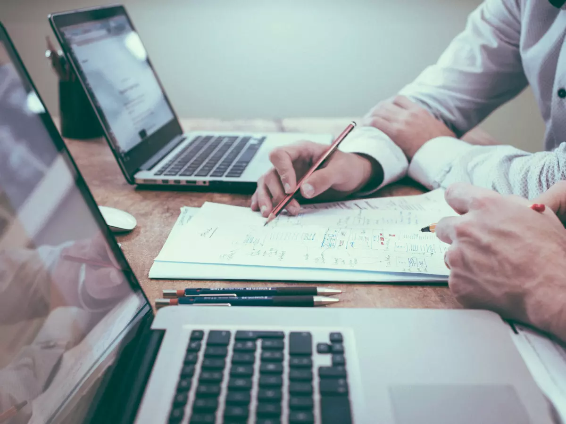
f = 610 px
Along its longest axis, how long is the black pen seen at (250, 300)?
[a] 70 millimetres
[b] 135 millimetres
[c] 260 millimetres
b
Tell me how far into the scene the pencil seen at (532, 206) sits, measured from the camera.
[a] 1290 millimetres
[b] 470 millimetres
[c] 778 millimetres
b
